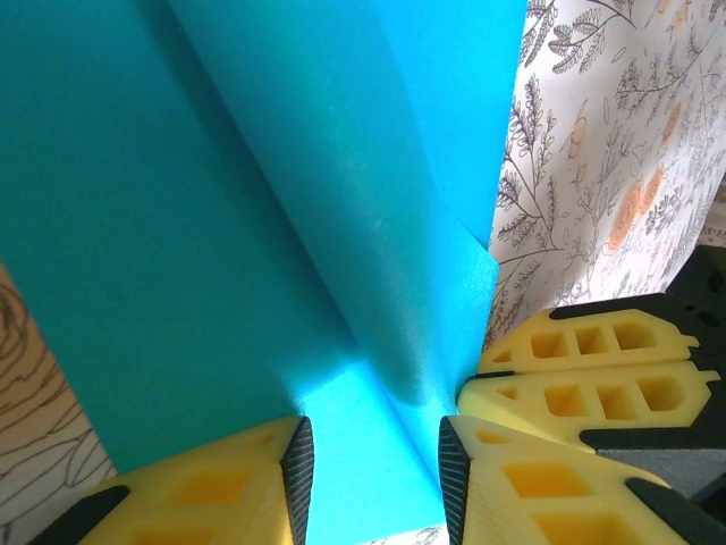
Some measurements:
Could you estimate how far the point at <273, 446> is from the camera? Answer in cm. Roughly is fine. about 8 centimeters
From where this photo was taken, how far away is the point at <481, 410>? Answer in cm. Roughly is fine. about 13 centimeters
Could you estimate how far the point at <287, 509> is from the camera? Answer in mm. about 72 millimeters
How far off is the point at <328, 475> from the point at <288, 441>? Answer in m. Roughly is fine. about 0.04 meters
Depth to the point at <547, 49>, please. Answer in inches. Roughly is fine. about 4 inches
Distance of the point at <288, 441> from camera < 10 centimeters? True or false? true
